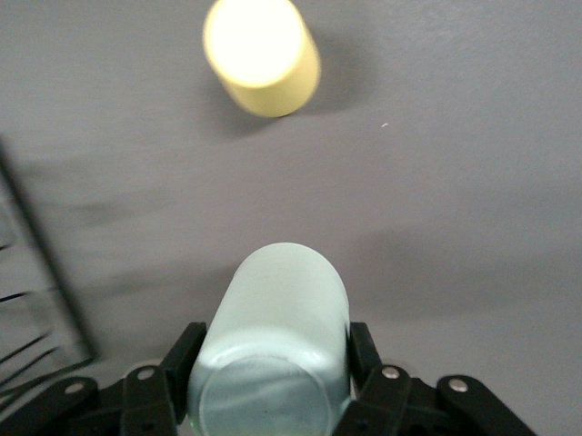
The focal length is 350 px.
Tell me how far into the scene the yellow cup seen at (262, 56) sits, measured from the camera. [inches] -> 8.1 in from the camera.
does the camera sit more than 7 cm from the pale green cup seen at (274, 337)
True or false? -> True
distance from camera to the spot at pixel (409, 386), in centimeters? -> 10.6 cm or so.
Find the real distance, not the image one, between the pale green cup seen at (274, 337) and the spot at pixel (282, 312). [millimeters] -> That's roughly 14 mm.
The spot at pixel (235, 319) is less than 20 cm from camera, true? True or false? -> True
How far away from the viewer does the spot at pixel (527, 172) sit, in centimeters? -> The depth is 29.5 cm.
